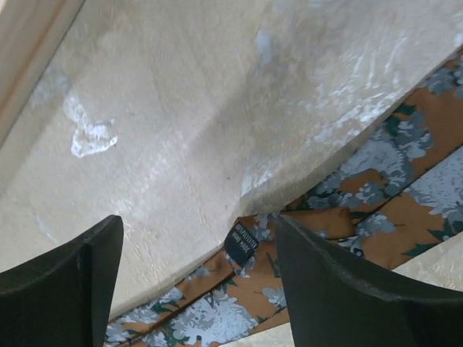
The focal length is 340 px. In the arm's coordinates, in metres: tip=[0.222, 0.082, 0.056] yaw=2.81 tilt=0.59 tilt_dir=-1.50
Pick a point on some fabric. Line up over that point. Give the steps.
Fabric: at (434, 174)
Spot straight below the gripper: (222, 184)
Offset right in the picture: about 0.105 m
Offset up in the picture: about 0.016 m
Picture right, in the arm's axes = (cos(yaw), sin(yaw)) = (cos(2.81), sin(2.81)) = (-0.946, 0.326)
Picture up, in the arm's axes = (-sin(yaw), cos(yaw)) = (-0.326, -0.946)
Move = offset right * picture right + offset up * picture up = 0.105 * (-0.946, 0.326) + 0.016 * (-0.326, -0.946) = (-0.105, 0.019) m
Target = tip + move = (0.222, 0.082) + (-0.105, 0.019) = (0.117, 0.101) m
Distance to move = sqrt((-0.105)^2 + 0.019^2) = 0.107 m
Lined up already (within 0.02 m)? 0.107 >= 0.02, so no
